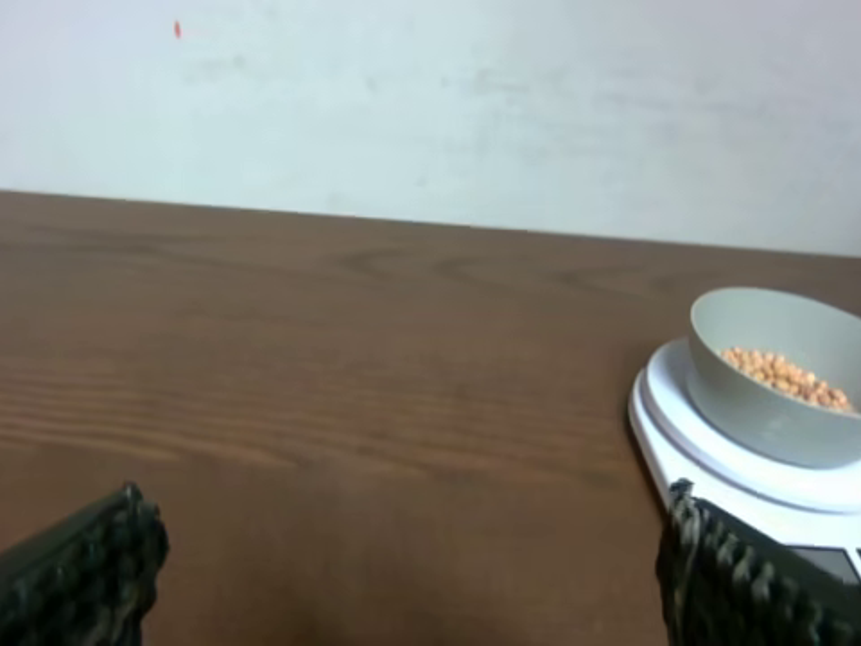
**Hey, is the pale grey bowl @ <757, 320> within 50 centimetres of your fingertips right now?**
Yes.

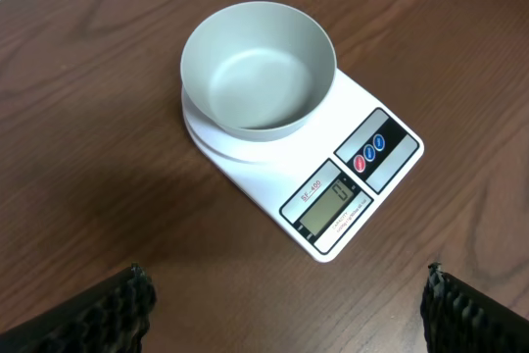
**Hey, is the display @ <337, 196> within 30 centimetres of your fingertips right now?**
Yes.

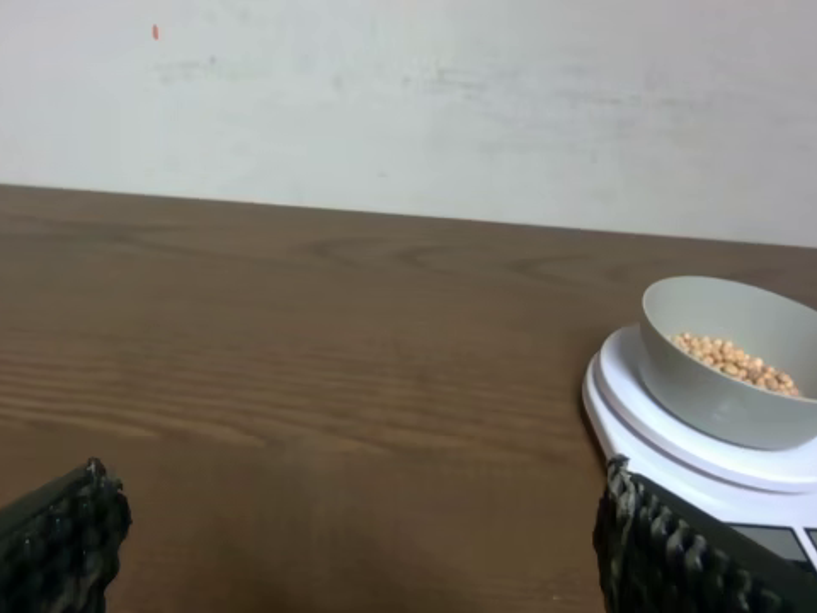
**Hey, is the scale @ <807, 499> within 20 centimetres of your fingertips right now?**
No.

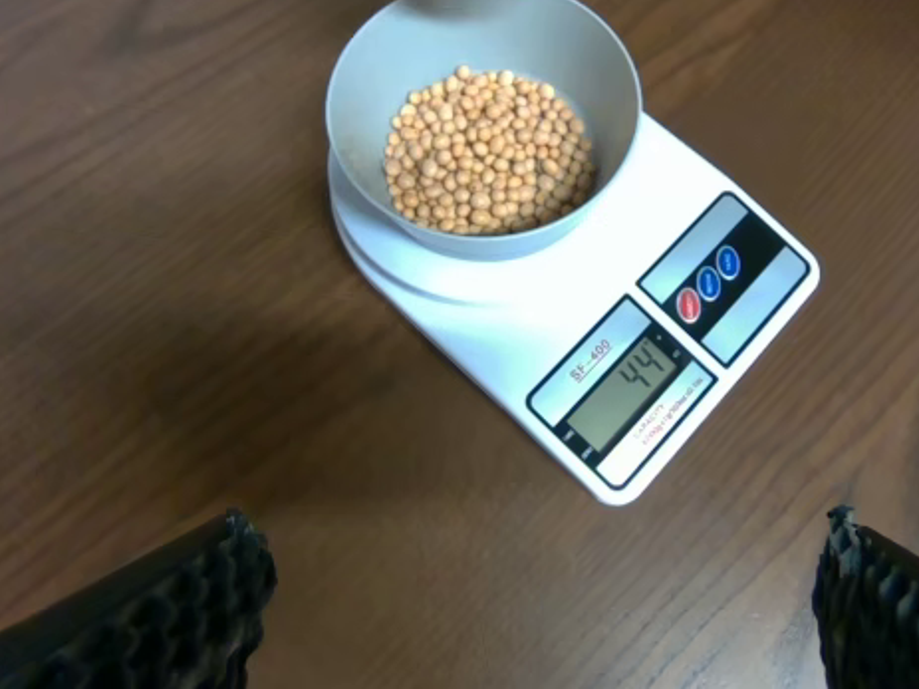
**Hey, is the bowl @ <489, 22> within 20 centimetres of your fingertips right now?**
No.

